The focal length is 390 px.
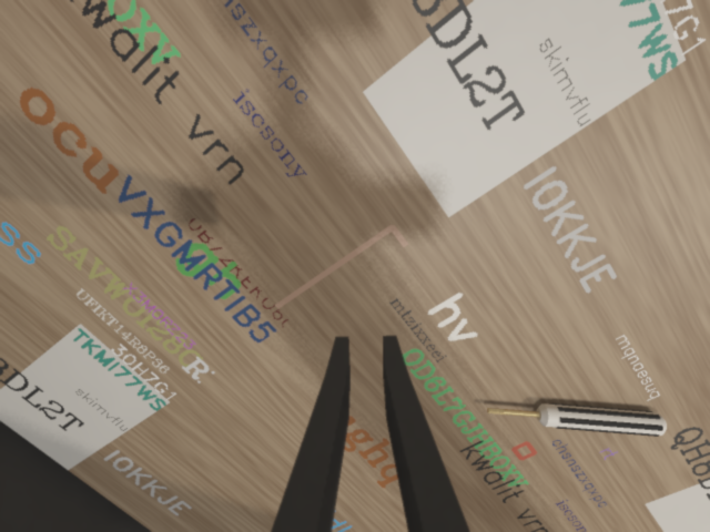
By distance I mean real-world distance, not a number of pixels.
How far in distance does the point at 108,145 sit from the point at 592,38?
0.782 ft

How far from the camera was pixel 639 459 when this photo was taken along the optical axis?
10.65 inches

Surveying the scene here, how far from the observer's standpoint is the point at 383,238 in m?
0.22

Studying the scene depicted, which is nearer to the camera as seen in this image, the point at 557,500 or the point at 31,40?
the point at 31,40

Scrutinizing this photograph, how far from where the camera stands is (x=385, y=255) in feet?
0.72

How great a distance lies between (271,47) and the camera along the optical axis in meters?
0.18

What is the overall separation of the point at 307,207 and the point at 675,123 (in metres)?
0.18

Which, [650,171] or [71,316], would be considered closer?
[650,171]

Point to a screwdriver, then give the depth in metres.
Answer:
(594, 419), 0.243 metres

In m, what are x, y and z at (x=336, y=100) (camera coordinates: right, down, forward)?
(-0.009, -0.080, 0.190)

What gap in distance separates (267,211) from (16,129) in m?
0.13

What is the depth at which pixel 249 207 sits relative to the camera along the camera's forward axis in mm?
213

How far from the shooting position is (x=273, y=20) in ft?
0.58

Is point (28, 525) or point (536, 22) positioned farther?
point (28, 525)

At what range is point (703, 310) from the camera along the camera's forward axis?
22.4 cm

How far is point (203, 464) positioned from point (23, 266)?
0.590 feet

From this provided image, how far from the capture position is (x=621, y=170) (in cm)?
19.6

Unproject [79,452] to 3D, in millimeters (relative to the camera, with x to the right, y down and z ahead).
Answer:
(-206, 140, 294)
